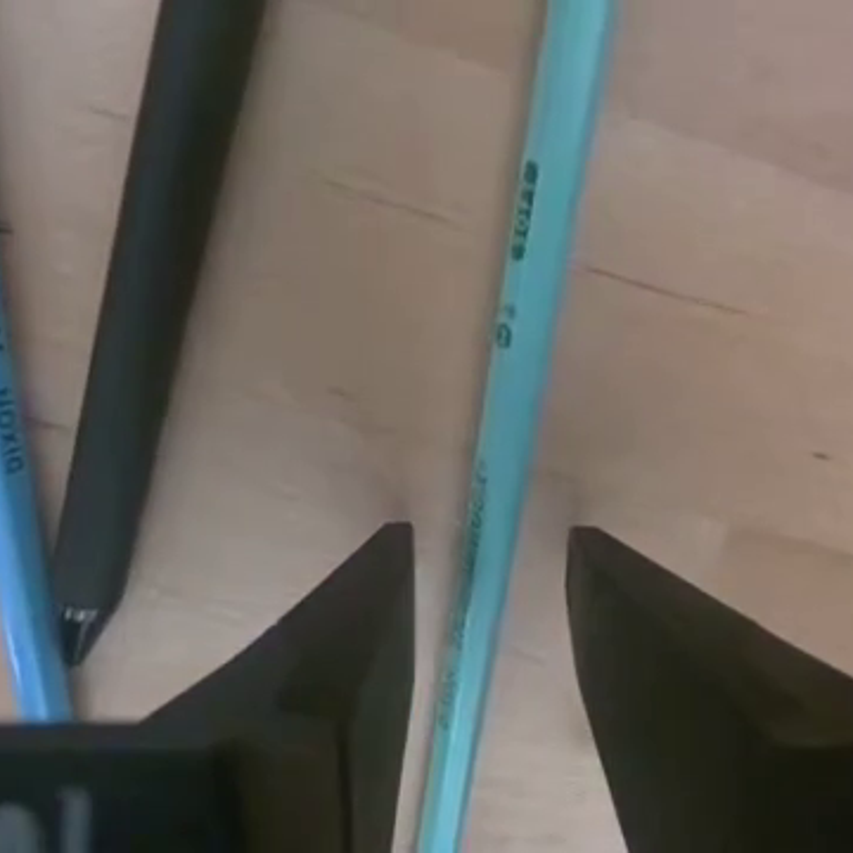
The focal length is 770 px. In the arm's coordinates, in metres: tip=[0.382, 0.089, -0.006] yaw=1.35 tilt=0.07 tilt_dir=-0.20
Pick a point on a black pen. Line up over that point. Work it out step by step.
Black pen: at (152, 221)
Spot straight below the gripper: (504, 551)
Gap right in the picture ≈ -0.043 m
Gap up in the picture ≈ 0.046 m
Picture right, in the arm's axes = (cos(yaw), sin(yaw)) = (cos(1.35), sin(1.35)) = (0.219, 0.976)
Picture up, in the arm's axes = (-sin(yaw), cos(yaw)) = (-0.976, 0.219)
Move = gap right × picture right + gap up × picture up = -0.043 × (0.219, 0.976) + 0.046 × (-0.976, 0.219) = (-0.054, -0.032) m
New position = tip + move = (0.382, 0.089) + (-0.054, -0.032) = (0.328, 0.057) m
Distance to move = √((-0.054)² + (-0.032)²) = 0.063 m
Lined up before the move (within 0.02 m)? 0.063 ≥ 0.02, so no
